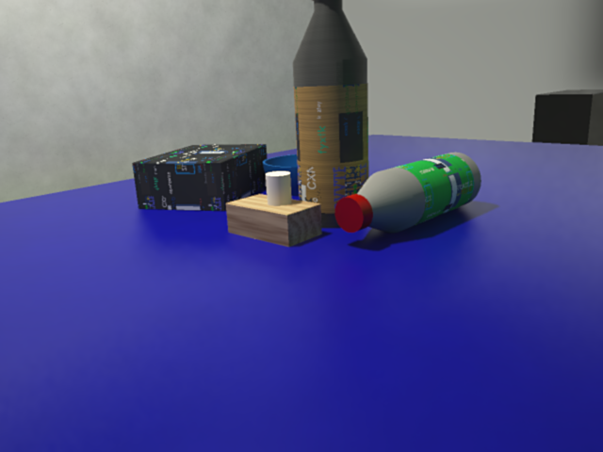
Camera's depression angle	16°
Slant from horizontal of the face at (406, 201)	78°
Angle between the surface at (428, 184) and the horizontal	60°
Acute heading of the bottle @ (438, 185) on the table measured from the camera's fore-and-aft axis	45°
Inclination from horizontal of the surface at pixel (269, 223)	90°
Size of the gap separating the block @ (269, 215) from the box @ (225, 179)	6.6 cm
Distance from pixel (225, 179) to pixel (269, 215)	14.1 cm
